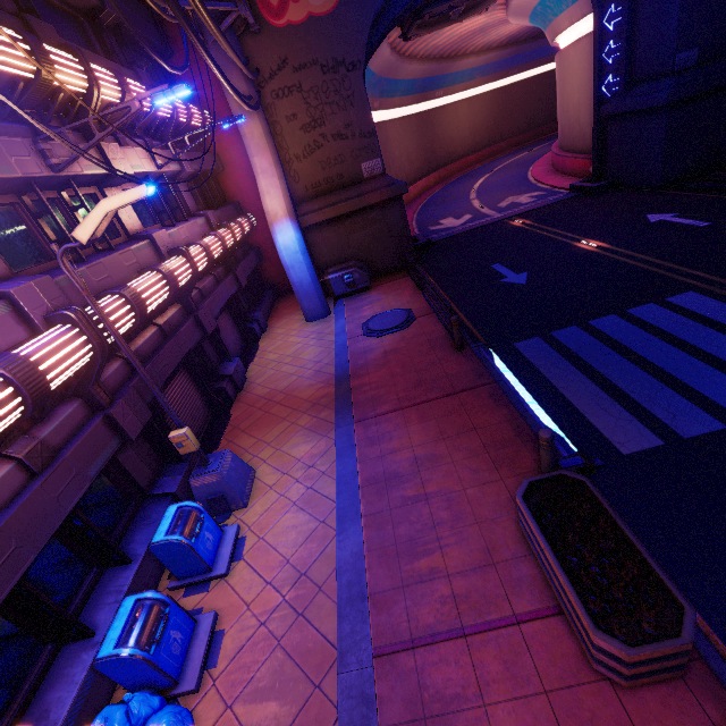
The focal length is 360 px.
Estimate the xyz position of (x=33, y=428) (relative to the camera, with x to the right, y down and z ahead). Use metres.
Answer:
(-5.33, 1.05, 5.87)

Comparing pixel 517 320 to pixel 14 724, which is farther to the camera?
pixel 517 320

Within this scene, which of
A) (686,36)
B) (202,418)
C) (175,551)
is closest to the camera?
(175,551)

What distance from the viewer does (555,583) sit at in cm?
459

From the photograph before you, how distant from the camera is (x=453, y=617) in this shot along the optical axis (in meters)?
4.96

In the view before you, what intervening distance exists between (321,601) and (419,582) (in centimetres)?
156

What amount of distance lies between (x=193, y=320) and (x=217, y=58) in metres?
10.3

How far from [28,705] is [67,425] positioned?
3.82 metres

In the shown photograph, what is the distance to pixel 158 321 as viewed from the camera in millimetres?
9742

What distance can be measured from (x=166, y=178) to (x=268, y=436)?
9567 millimetres

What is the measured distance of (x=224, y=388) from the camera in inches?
462

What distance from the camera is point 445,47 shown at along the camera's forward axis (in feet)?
114

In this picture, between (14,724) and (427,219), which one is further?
(427,219)

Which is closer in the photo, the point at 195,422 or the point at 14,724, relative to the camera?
the point at 14,724

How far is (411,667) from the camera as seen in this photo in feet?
15.2

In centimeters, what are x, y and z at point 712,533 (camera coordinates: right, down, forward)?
(487, 238, 505)

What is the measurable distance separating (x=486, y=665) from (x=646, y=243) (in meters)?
15.0

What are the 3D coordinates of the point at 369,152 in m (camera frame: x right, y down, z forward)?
(0.29, -9.67, 16.69)

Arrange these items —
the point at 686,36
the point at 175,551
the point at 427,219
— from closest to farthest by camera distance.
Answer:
the point at 175,551 → the point at 686,36 → the point at 427,219

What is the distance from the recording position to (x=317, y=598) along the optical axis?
18.8ft

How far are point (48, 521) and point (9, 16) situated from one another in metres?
9.95

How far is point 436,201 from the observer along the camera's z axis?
34312 millimetres

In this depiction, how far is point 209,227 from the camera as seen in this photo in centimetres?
1442
